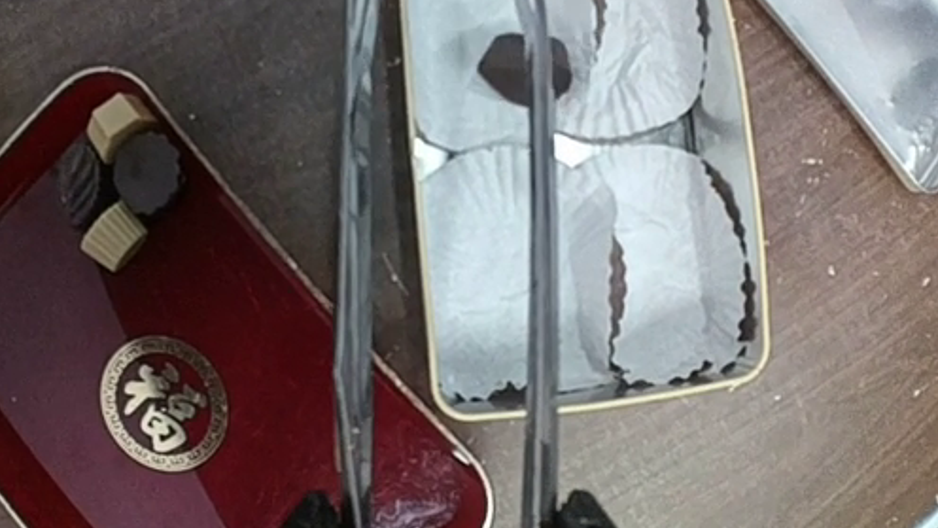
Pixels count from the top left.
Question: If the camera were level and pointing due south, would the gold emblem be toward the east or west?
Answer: East

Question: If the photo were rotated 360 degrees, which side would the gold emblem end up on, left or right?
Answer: Left

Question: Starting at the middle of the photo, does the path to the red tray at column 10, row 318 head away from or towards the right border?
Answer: Away from

